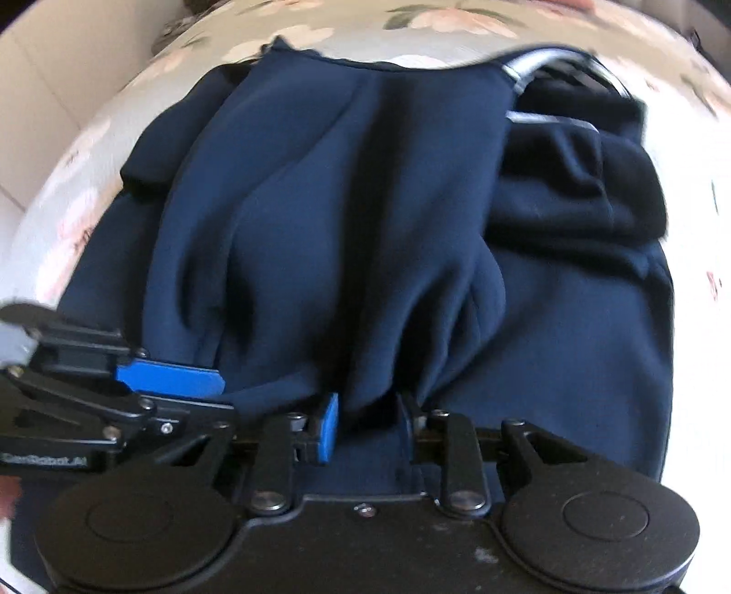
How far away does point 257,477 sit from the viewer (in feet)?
0.21

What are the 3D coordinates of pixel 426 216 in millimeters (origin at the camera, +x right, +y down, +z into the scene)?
(27, -50, 161)

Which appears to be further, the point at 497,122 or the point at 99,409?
the point at 497,122

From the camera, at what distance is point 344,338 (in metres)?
0.17

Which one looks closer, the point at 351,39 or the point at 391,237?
the point at 391,237

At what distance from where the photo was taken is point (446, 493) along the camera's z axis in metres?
0.06

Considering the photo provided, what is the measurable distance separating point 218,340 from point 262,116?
15.1 centimetres

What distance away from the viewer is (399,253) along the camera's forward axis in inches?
6.20

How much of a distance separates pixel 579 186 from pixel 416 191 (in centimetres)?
12.2

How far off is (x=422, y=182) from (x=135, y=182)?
270mm

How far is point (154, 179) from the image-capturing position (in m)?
0.24

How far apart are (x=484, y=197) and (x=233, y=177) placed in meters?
0.15

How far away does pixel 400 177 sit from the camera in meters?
0.17

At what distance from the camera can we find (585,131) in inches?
7.72

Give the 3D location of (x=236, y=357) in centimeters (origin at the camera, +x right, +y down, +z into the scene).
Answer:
(-7.3, 2.1, 17.5)

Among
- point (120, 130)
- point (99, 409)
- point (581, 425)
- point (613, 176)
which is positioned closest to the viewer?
point (99, 409)

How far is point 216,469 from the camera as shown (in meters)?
0.06

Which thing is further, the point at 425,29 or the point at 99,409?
the point at 425,29

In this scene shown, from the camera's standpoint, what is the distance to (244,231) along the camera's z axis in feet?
0.56

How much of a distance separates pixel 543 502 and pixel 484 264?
0.420 ft

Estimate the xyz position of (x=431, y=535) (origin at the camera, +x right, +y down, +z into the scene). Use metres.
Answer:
(0.010, 0.037, 0.049)

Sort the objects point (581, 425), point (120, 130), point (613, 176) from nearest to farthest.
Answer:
1. point (581, 425)
2. point (613, 176)
3. point (120, 130)

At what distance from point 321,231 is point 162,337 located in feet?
0.34
